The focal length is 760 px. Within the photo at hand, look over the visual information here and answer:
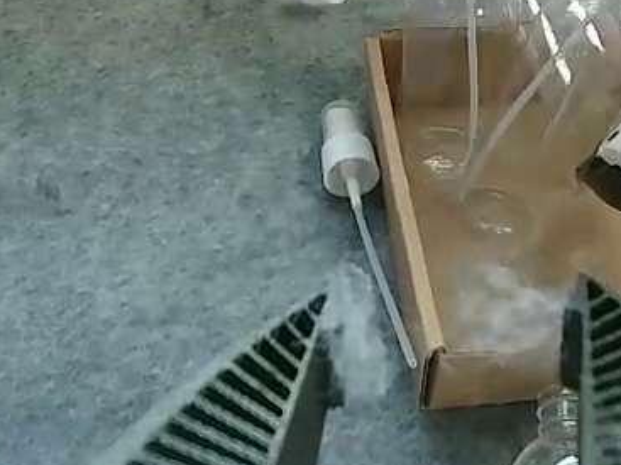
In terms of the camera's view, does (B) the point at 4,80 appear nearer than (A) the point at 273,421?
No

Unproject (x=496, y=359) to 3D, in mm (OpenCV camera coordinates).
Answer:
(59, 40, 239)

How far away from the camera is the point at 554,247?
305 millimetres

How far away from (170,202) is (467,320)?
130 mm

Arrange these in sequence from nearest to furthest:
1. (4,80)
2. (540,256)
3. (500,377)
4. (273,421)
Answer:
1. (273,421)
2. (500,377)
3. (540,256)
4. (4,80)

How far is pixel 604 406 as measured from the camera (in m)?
0.095

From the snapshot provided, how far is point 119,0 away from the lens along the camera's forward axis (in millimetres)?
403

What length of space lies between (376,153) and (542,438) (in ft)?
0.434

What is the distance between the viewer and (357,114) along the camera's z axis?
0.334 m

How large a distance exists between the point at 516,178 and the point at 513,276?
5.0cm

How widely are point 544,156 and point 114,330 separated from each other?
187 mm

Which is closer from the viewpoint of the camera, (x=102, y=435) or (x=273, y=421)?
(x=273, y=421)

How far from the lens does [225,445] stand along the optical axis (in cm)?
9.8

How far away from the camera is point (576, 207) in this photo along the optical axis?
31.7 centimetres

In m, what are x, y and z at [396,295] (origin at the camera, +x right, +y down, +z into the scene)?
(0.033, 0.024, 0.295)

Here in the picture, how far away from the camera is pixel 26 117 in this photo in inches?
13.83

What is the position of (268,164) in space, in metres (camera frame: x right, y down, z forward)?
(-0.018, -0.029, 0.334)

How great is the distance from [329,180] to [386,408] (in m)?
0.097

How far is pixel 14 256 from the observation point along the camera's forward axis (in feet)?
1.006

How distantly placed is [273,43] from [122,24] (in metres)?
0.076

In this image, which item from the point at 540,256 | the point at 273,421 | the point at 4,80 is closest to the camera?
the point at 273,421

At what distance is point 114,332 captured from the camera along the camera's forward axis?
28.6 centimetres

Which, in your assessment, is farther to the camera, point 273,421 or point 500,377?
point 500,377
